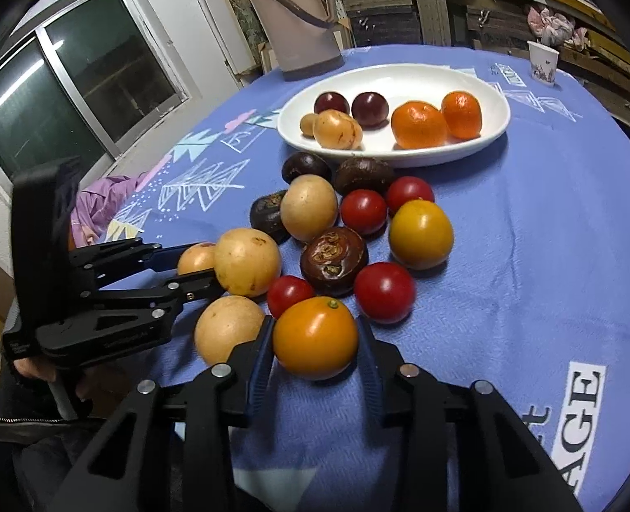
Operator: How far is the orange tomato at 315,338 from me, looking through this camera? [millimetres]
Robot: Estimated at 96 millimetres.
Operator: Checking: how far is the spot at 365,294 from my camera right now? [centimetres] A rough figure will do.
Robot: Estimated at 12 centimetres.
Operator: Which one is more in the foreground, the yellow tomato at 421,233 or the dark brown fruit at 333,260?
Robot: Going with the yellow tomato.
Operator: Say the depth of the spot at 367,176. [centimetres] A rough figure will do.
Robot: 16 centimetres.
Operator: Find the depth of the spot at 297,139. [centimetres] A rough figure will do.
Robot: 24 centimetres or so.
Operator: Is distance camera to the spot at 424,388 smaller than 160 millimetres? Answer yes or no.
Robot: Yes
